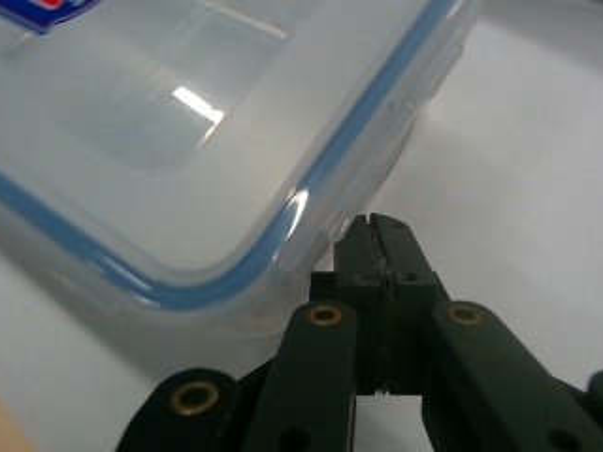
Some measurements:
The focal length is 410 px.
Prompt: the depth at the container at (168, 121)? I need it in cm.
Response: 18.2

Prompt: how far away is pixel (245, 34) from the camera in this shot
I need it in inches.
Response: 7.7

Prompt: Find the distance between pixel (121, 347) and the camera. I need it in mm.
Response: 147

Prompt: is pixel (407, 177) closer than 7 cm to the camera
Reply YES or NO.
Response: NO

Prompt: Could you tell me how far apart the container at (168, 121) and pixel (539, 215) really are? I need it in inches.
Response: 6.1

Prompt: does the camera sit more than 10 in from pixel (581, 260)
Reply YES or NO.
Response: NO

